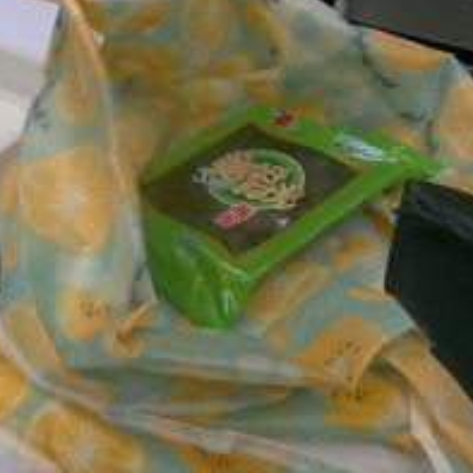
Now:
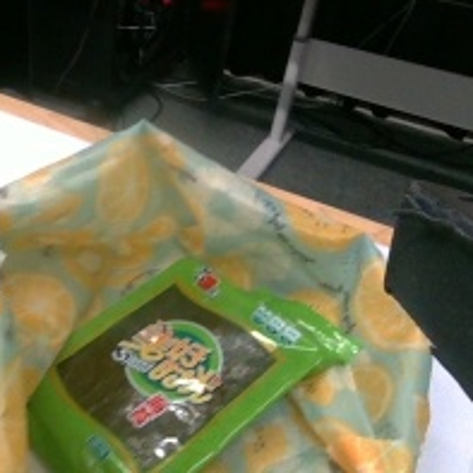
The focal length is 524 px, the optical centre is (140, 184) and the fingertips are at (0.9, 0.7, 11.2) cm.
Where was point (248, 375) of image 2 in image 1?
[332, 186]
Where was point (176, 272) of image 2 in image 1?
[251, 113]
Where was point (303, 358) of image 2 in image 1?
[387, 170]
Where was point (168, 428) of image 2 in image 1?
[255, 227]
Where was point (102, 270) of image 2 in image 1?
[176, 114]
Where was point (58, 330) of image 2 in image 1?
[141, 152]
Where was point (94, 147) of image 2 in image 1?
out of view
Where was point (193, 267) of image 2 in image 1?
[268, 108]
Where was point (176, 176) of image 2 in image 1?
out of view
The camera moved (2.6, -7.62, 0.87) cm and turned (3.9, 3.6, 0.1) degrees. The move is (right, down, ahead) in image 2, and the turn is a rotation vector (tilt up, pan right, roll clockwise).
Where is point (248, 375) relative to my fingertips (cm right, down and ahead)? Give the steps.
In image 1: (332, 186)
Lens distortion: small
Without the rotation = (332, 186) rotated by (-3.9, -3.6, -0.1) degrees = (296, 221)
Shift in y = 221 - 375 = -154 px
Pixels from centre = 221 - 184 = 37 px
Depth = (focal length · move down - pixels from centre · move ahead) / shift = (524 · (-7.62) - 37 · 0.87) / (-154) = (-3992.88 - 32.19) / (-154) = -4025.07 / (-154) = 26.1 cm
Right of the camera = (x - centre x) · depth / focal length = (248 - 140) · 26.1 / 524 = 5.4 cm
Down from the camera = (y - centre y) · depth / focal length = (375 - 184) · 26.1 / 524 = 9.5 cm
Offset = (right, down, depth) - fingertips = (5.4, 9.5, 26.1) - (0.9, 0.7, 11.2) = (4.5, 8.8, 14.9) cm
Is that point where the fingertips would close? no
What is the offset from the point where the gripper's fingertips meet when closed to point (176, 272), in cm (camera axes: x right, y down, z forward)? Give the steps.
In image 1: (251, 113)
Lens distortion: small
Without the rotation = (251, 113) rotated by (-3.9, -3.6, -0.1) degrees = (216, 149)
Shift in y = 149 - 272 = -123 px
Pixels from centre = 149 - 184 = -35 px
Depth = (focal length · move down - pixels from centre · move ahead) / shift = (524 · (-7.62) - (-35) · 0.87) / (-123) = (-3992.88 - (-30.45)) / (-123) = -3962.43 / (-123) = 32.2 cm
Right of the camera = (x - centre x) · depth / focal length = (176 - 140) · 32.2 / 524 = 2.2 cm
Down from the camera = (y - centre y) · depth / focal length = (272 - 184) · 32.2 / 524 = 5.4 cm
Offset = (right, down, depth) - fingertips = (2.2, 5.4, 32.2) - (0.9, 0.7, 11.2) = (1.3, 4.7, 21.0) cm
Is that point where the fingertips would close? no
